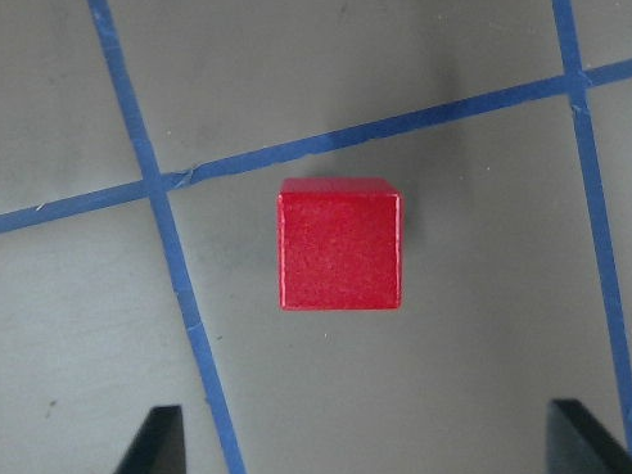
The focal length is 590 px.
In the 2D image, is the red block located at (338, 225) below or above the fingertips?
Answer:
above
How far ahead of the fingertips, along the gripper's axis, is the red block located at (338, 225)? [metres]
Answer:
0.084 metres
